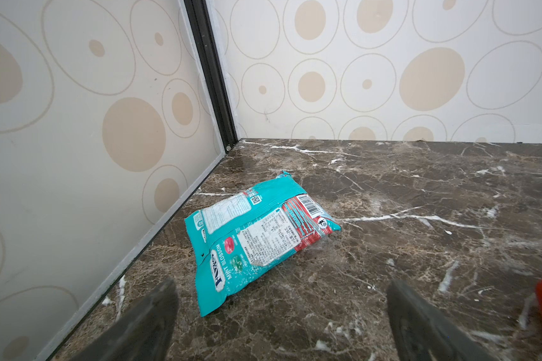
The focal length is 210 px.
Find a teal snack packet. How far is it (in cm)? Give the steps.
Position in the image: (261, 230)
Opposite edges: (197, 265), (308, 194)
Size in pixels = sqrt((308 - 197)^2 + (265 - 194)^2) = 132 px
Actual size ≈ 15.0 cm
Distance from the camera = focal length * actual size / size in pixels = 210 * 15.0 / 132 = 23.9 cm
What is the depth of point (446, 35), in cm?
36.2
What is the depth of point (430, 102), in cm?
41.7
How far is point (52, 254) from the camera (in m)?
0.238
